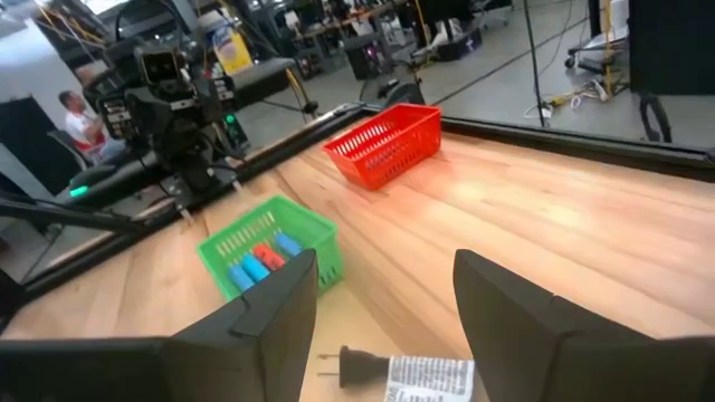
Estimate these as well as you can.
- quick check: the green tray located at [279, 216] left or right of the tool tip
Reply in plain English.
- The side of the gripper that the green tray located at [279, 216] is on is the left.
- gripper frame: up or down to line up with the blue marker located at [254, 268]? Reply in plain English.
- In the tool frame, the vertical direction toward the blue marker located at [254, 268] is down.
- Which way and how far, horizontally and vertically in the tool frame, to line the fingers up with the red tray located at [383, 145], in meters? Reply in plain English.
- The in-plane displacement from the gripper axis to the red tray located at [383, 145] amounts to 0.027 meters to the right and 0.039 meters down.
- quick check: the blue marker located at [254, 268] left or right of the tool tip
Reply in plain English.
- The side of the gripper that the blue marker located at [254, 268] is on is the left.
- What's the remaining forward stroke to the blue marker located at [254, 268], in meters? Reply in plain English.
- The along-axis distance from the fingertips to the blue marker located at [254, 268] works out to 0.249 meters.
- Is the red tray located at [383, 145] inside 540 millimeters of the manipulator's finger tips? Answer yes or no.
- Yes.
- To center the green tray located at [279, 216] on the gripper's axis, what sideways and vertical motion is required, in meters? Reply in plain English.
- Aligning the claw with the green tray located at [279, 216] in the gripper frame takes 0.102 meters to the left and 0.115 meters down.
